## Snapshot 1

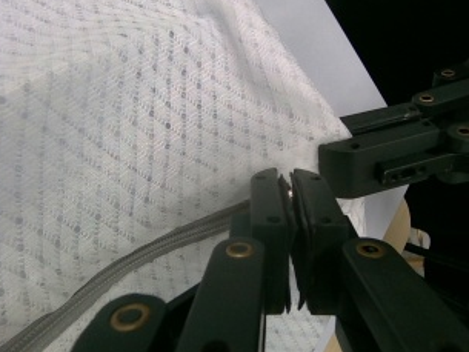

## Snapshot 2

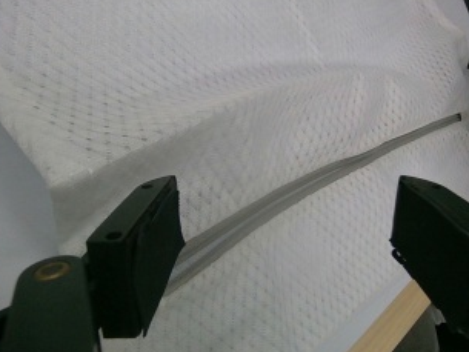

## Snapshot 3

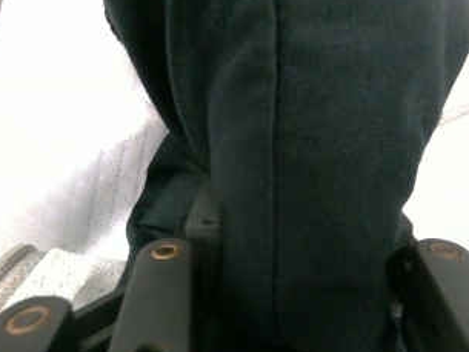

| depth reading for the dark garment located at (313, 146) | 2.6 inches. |
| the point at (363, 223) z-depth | 2.6 inches. |
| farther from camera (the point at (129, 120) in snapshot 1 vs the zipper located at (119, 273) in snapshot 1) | The point at (129, 120) in snapshot 1. |
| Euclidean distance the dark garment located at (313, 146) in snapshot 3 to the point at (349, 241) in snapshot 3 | 0.8 inches. |
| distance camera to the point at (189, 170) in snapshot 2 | 6.7 inches. |
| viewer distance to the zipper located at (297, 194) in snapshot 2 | 8.2 inches. |
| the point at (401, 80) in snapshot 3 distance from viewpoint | 2.5 inches. |
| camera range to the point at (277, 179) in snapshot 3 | 2.7 inches. |
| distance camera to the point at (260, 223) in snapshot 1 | 3.0 inches. |
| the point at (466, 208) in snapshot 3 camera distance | 5.7 inches. |
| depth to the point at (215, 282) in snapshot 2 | 6.8 inches. |
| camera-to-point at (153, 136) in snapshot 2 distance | 6.3 inches. |
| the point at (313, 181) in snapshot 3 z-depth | 2.7 inches. |
